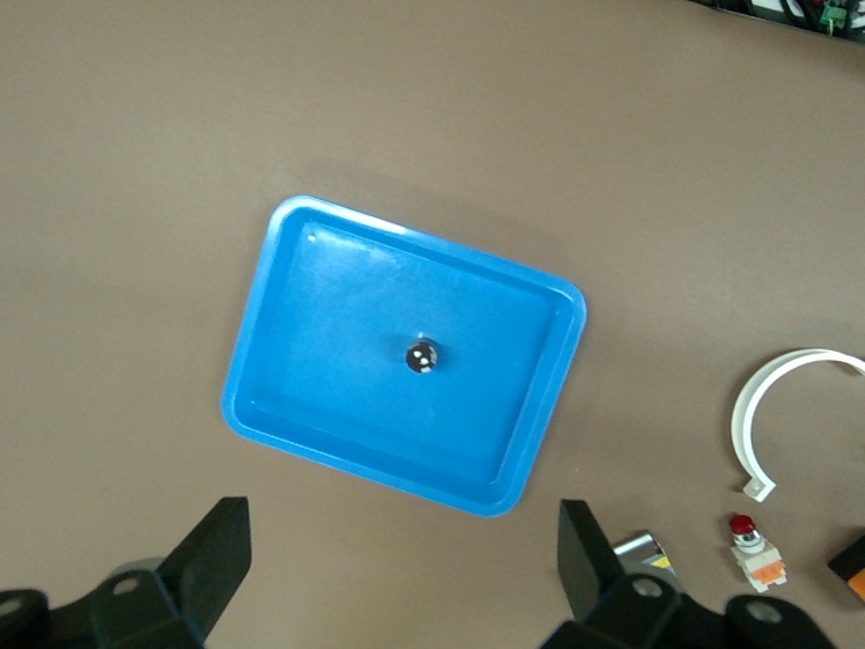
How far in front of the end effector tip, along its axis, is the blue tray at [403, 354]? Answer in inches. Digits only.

16.0

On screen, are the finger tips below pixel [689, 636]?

no

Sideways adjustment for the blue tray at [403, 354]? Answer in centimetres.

2.7 to the left

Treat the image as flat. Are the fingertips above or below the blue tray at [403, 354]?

below

